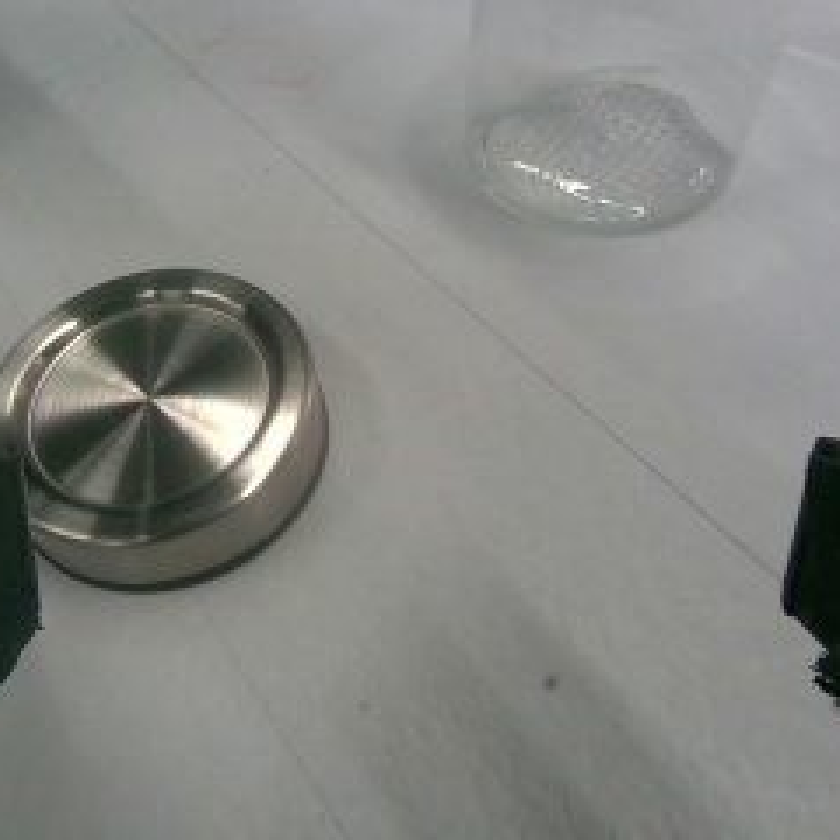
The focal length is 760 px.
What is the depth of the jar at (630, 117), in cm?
22.2
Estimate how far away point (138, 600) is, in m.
0.153
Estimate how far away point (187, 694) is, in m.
0.142
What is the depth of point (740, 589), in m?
0.143
